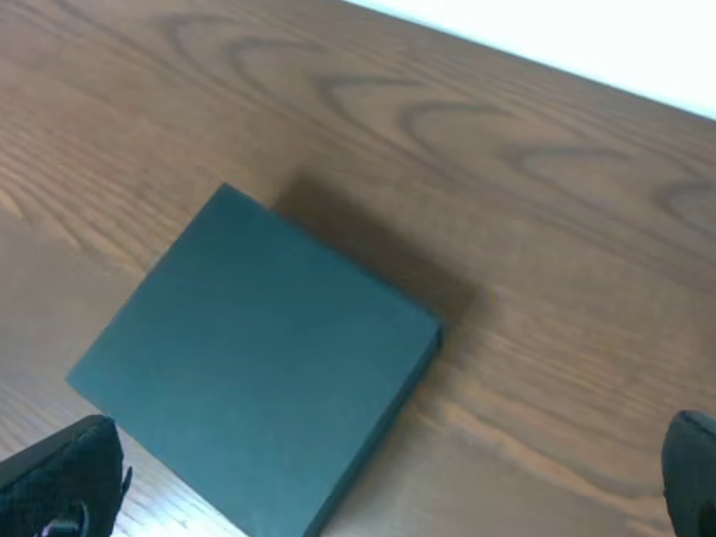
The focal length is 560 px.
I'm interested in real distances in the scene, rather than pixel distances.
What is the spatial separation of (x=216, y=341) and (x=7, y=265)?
0.28 metres

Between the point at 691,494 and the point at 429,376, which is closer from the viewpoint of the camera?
the point at 691,494

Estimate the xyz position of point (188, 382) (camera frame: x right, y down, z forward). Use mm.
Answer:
(-115, 78, 389)

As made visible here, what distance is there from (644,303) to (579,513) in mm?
170

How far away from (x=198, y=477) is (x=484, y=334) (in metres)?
0.24

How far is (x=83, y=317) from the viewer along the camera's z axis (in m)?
0.51

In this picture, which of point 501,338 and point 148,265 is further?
point 148,265

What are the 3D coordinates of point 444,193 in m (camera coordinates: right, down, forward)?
(0.079, -0.067, 0.498)

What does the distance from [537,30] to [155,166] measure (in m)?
0.39

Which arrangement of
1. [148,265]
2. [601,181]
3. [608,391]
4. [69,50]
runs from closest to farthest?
[608,391] < [601,181] < [148,265] < [69,50]

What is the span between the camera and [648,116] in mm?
493

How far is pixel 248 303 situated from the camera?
15.80 inches

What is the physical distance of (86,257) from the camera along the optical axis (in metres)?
0.53

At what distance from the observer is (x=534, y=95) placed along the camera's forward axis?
517mm

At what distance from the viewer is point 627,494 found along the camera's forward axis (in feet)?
1.31

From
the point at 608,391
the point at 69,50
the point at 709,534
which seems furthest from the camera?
the point at 69,50

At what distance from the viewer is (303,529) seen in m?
0.35

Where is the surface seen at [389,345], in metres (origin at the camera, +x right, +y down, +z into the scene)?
(0.022, 0.051, 0.377)

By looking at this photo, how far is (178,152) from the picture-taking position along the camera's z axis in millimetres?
553

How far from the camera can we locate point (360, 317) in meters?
0.39

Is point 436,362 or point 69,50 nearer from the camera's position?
point 436,362

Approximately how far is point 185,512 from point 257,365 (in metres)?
0.15

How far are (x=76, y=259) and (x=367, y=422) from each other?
0.33 metres
